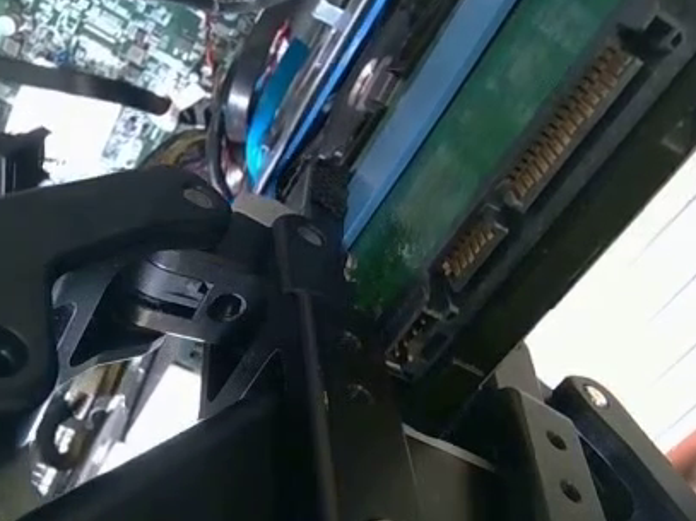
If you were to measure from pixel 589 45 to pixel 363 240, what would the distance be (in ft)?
0.182

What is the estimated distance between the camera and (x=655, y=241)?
0.389 m

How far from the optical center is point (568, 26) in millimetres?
96

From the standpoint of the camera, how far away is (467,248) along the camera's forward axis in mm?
102

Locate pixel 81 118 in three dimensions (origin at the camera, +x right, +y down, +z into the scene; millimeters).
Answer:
(-127, -68, 319)

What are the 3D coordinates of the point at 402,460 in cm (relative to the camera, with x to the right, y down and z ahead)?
(0.6, 2.2, 7.6)

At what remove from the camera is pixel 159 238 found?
0.322ft

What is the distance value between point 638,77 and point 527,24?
0.089 ft

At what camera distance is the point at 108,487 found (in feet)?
0.210

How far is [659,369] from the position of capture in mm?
442

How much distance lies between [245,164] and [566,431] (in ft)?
0.586

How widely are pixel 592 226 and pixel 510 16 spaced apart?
0.041m

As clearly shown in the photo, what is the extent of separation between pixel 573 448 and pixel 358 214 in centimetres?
5.8

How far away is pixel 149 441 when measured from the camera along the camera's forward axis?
0.794 feet

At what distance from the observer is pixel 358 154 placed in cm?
14.8

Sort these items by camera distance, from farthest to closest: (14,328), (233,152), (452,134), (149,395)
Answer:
(233,152)
(149,395)
(452,134)
(14,328)

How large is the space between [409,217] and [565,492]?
51 mm

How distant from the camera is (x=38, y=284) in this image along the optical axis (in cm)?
7.5

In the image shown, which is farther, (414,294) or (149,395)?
(149,395)

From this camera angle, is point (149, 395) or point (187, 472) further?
point (149, 395)

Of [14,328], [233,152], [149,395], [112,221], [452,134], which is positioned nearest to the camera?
[14,328]

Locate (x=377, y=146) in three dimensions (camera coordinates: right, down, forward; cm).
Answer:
(0.6, -2.4, 14.0)
